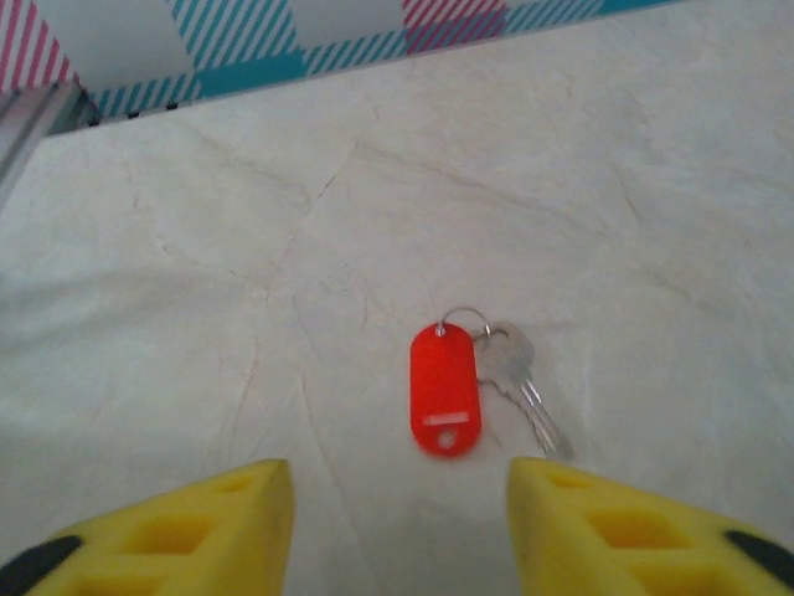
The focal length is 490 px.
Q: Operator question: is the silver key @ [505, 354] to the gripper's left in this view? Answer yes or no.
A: no
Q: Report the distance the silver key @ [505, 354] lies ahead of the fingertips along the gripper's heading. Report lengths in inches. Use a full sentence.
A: Along the gripper's pointing direction, the silver key @ [505, 354] lies ahead of the fingertips by 2.9 inches.
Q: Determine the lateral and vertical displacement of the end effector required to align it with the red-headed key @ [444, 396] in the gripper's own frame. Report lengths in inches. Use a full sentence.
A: The in-plane displacement from the gripper axis to the red-headed key @ [444, 396] amounts to 0.6 inches right and 0.8 inches down.
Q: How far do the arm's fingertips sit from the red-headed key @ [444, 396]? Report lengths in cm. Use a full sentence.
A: The Euclidean distance from the gripper fingertips to the red-headed key @ [444, 396] is 6.1 centimeters.
